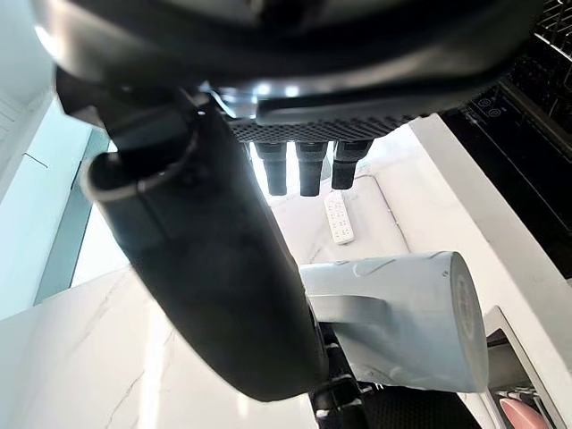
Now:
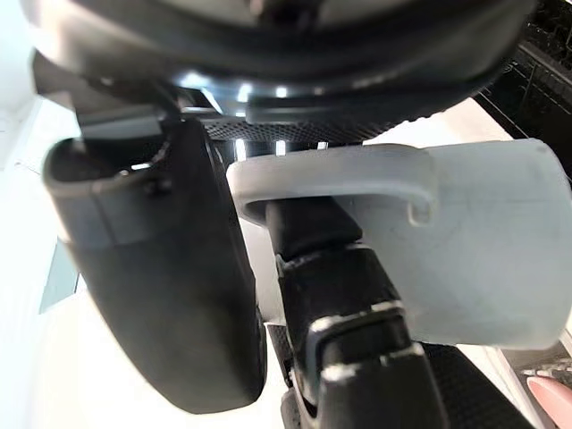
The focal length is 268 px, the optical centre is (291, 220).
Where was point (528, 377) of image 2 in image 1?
[501, 398]
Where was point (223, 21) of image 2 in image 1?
on the gripper
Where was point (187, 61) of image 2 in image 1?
on the gripper
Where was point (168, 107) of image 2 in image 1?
on the gripper
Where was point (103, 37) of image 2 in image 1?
on the gripper
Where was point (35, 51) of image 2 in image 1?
on the gripper
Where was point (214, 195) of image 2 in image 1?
on the gripper
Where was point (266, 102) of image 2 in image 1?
on the gripper
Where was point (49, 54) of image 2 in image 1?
on the gripper
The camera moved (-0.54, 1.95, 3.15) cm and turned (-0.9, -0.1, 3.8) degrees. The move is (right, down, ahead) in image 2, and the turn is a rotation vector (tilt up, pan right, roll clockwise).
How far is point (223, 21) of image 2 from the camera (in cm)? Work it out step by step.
Match in image 1: it moves with the camera, so can't triangulate
Estimated depth ≈ 3.9 cm
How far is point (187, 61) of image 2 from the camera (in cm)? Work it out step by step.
Match in image 1: it moves with the camera, so can't triangulate
Estimated depth ≈ 4.3 cm
